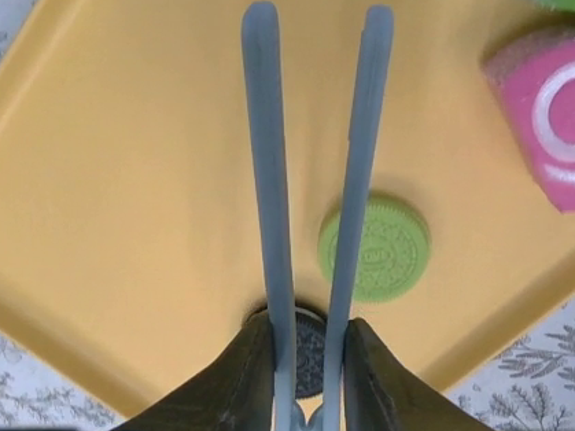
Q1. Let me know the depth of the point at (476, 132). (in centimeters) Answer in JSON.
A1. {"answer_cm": 22.2}

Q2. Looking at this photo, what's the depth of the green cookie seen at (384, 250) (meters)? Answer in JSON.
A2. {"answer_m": 0.235}

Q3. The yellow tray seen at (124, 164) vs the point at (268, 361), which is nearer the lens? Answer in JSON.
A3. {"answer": "point at (268, 361)"}

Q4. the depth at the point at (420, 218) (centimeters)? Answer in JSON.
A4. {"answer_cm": 23.6}

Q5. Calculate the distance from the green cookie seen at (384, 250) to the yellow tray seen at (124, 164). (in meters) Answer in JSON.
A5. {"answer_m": 0.110}

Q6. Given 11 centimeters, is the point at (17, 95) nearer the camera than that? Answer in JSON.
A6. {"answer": false}

